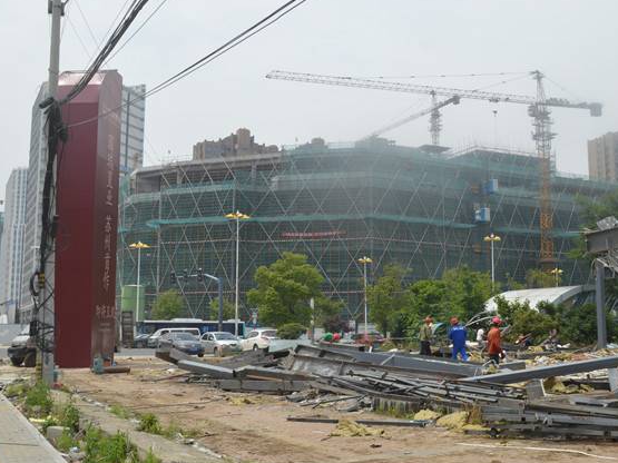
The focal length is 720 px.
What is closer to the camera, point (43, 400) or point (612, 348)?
point (43, 400)

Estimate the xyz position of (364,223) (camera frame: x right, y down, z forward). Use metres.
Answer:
(6.02, -0.89, 77.91)

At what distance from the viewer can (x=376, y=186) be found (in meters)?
79.0

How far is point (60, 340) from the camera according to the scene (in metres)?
26.3

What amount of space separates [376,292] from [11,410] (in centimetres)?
4472

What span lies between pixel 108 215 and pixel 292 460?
1824 centimetres

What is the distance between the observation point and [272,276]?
5760 cm

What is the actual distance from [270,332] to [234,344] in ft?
7.75

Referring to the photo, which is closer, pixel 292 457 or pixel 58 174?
pixel 292 457

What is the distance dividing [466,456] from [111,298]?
19.3 metres

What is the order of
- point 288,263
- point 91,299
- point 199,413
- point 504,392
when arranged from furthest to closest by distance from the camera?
1. point 288,263
2. point 91,299
3. point 199,413
4. point 504,392

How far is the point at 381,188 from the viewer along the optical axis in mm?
79157

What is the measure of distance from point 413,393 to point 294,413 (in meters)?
2.94

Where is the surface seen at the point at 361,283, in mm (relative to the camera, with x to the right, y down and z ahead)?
(5556, 5482, 76590)

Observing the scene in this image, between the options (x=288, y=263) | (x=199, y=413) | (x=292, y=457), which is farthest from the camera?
(x=288, y=263)

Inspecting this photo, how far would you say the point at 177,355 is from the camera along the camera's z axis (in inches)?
1054

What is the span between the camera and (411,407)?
613 inches

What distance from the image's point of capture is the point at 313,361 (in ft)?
70.8

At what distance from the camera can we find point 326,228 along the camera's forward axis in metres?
79.9

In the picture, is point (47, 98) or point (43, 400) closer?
point (43, 400)

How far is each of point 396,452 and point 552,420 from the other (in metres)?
2.61

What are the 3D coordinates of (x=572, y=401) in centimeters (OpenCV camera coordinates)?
(476, 306, 1297)

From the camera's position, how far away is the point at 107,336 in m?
28.6
